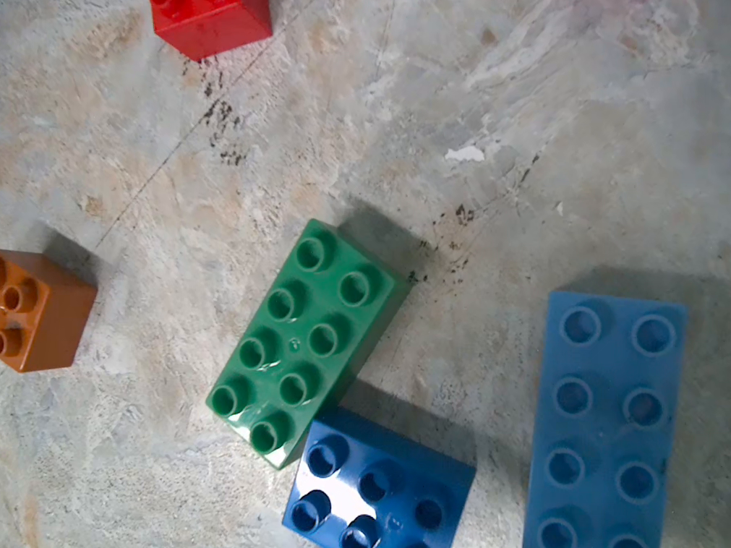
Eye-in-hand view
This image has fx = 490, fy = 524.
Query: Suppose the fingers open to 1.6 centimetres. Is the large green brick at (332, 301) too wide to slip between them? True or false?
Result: true
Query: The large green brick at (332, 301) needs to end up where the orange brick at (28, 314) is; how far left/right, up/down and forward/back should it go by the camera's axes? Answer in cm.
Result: 11.0 to the left, 0.4 down and 3.1 forward
